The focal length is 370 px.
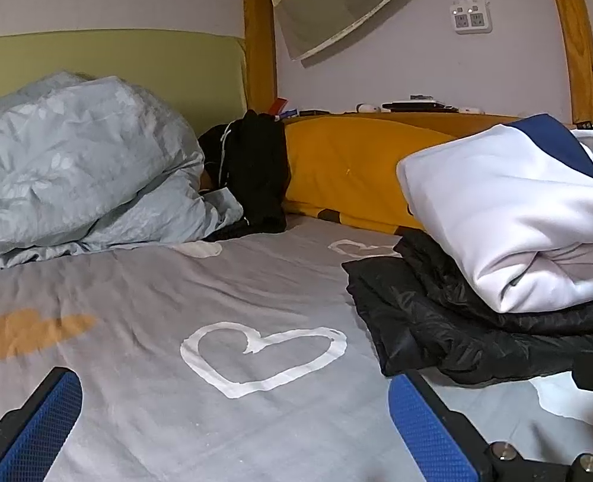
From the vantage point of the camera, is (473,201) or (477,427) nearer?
(477,427)

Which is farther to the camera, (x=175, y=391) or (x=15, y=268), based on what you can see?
(x=15, y=268)

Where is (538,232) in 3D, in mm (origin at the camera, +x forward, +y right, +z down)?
(210, 168, -9)

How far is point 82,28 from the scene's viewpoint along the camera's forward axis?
75.8cm

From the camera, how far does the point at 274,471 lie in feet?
0.55

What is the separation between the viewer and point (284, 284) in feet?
1.42

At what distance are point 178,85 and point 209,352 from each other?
3.150 ft

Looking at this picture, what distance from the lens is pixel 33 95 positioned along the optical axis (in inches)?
25.50

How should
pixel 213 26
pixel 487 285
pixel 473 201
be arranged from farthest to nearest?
pixel 213 26
pixel 473 201
pixel 487 285

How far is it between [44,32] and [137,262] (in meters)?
0.76

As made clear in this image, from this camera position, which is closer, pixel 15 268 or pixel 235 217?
pixel 15 268

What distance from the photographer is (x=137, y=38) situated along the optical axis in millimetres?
878

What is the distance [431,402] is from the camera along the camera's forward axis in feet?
0.29

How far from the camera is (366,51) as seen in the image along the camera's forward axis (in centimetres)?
91.7

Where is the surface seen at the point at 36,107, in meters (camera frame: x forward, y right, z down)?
(0.489, -0.442, -0.249)

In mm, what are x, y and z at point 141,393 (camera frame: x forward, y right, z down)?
(226, -108, 109)

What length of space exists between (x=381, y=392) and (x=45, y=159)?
1.934 feet

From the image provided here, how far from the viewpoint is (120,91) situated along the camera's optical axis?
1.818 ft

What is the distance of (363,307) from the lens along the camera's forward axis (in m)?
0.30

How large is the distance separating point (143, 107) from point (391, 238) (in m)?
0.51

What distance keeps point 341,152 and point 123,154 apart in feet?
1.44

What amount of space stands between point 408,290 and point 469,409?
0.316ft

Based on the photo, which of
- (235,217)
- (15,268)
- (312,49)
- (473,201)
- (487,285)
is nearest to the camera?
(487,285)
